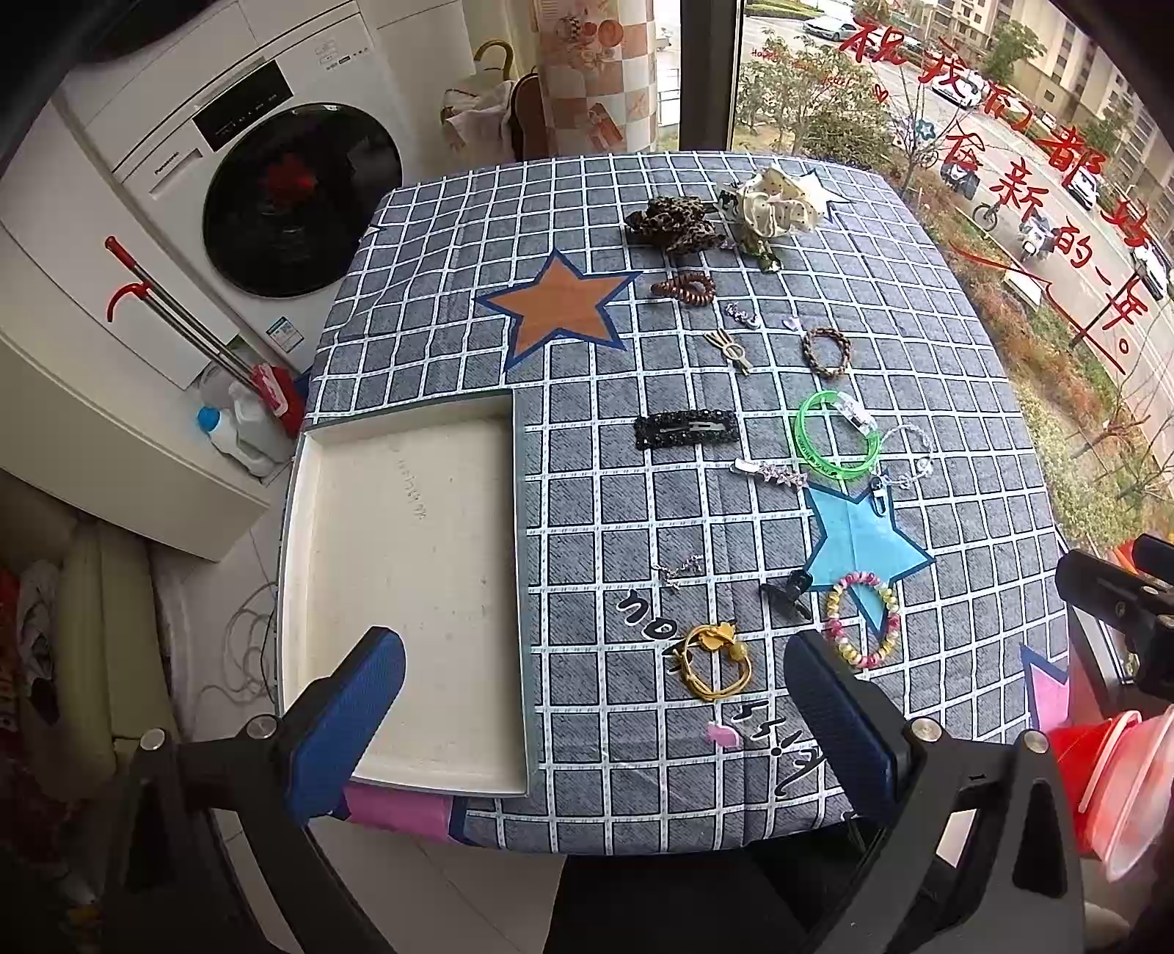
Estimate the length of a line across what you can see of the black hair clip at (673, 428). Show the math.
Real size ≈ 8.2 cm
Endpoints: (635, 432), (737, 423)
Size in the image = √((737 - 635)² + (432 - 423)²) = 102 px
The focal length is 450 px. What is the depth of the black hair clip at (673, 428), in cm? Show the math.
Distance from the camera = focal length × real size / size in the image = 450 × 8.2 / 102 = 36.2 cm
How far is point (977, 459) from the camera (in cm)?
31.6
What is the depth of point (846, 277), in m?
0.39
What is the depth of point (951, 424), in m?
0.33
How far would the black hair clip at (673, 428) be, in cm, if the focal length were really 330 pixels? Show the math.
Distance from the camera = focal length × real size / size in the image = 330 × 8.2 / 102 = 26.5 cm
